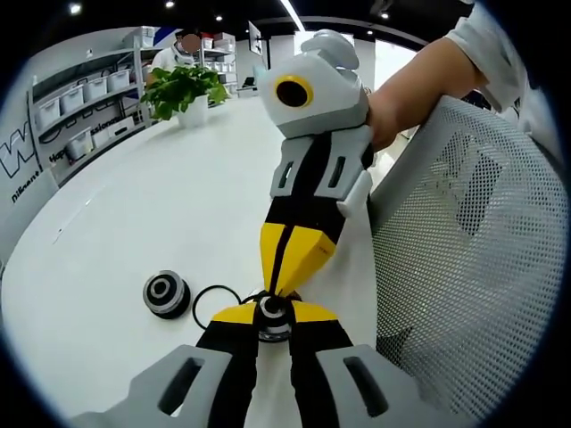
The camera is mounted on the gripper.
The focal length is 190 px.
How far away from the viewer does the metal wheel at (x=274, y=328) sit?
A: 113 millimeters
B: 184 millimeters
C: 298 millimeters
A

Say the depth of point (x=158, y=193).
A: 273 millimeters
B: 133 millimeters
A

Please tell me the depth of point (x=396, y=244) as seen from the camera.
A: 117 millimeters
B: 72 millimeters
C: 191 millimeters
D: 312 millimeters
C

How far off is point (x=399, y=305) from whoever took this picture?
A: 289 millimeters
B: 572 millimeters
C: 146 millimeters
C

